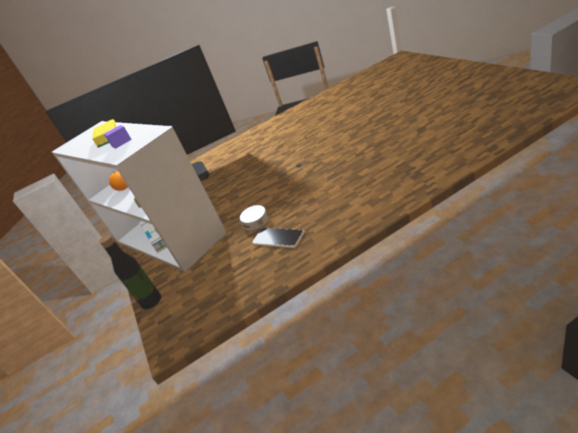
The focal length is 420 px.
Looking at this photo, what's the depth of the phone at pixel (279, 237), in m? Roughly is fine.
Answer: 1.2 m
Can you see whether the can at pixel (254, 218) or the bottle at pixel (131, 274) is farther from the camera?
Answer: the can
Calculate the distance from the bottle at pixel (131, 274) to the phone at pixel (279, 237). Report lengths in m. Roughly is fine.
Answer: 0.4 m
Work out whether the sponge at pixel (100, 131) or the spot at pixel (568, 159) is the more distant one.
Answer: the spot at pixel (568, 159)
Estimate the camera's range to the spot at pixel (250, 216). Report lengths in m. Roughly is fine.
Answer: 1.3 m
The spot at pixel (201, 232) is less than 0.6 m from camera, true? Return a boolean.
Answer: false
